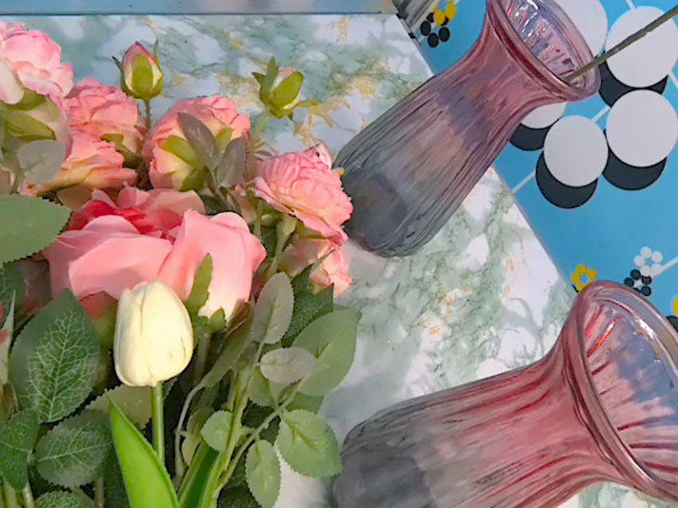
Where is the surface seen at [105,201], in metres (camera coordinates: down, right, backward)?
(-0.029, -0.128, -0.370)

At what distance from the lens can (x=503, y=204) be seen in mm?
707

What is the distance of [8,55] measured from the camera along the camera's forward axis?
0.300 m

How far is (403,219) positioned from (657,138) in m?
0.343

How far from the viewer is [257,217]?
1.285 feet

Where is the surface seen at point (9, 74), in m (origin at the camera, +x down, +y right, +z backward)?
(-0.076, -0.146, -0.300)

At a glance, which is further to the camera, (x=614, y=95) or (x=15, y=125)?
(x=614, y=95)

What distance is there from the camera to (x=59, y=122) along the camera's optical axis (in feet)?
1.085

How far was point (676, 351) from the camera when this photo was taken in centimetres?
30.5

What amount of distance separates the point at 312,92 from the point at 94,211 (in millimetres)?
309

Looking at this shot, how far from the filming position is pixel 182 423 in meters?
0.335

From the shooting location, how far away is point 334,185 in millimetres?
407

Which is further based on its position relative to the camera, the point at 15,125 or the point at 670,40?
the point at 670,40

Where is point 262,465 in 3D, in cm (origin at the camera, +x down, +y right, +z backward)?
(10.6, -3.8, -34.9)

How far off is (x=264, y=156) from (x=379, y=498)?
0.227 m

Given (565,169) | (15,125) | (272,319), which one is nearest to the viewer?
(15,125)

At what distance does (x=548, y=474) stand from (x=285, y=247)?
0.631ft

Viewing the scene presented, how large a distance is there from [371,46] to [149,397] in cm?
50.3

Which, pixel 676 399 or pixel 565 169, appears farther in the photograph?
pixel 565 169

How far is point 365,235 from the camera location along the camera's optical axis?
531mm

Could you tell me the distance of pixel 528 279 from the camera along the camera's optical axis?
0.663 meters

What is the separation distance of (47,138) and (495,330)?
0.412 metres

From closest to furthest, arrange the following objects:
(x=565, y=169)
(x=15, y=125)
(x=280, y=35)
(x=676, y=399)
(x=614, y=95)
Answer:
(x=676, y=399), (x=15, y=125), (x=280, y=35), (x=614, y=95), (x=565, y=169)
